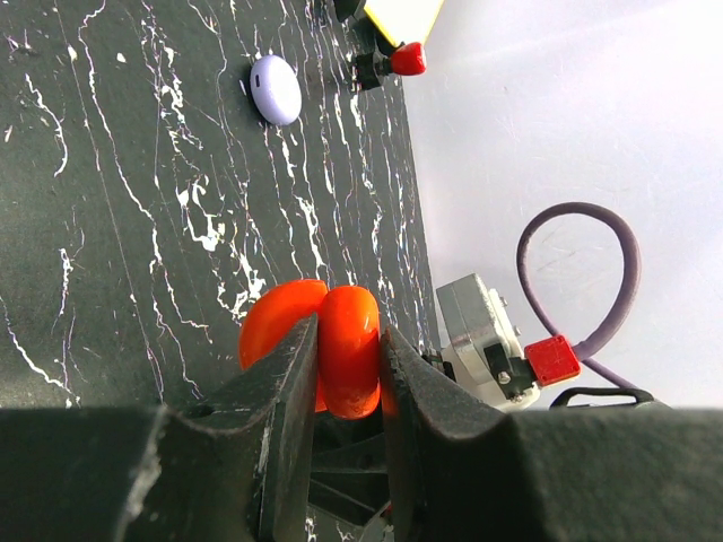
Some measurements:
Camera distance of point (417, 81) (mm)?
735 millimeters.
Guess how far point (337, 86) is from the lens. Answer in mm.
Depth: 463 millimeters.
For this image, determine the depth of point (57, 28). Answer in mm.
I'd estimate 188 millimeters.
what depth is point (584, 256) at
Answer in mm.
The camera is 719 millimeters from point (584, 256).
Is point (116, 142) at a shallower depth than point (629, 80)? Answer yes or no.
yes
Tell me the distance from the camera to point (270, 357). Answer in mm.
Point (270, 357) sits about 107 millimeters away.
Estimate how far point (270, 357) lies from point (629, 80) in the physical scene. Answer in mm.
Roughly 740 millimeters in a straight line.
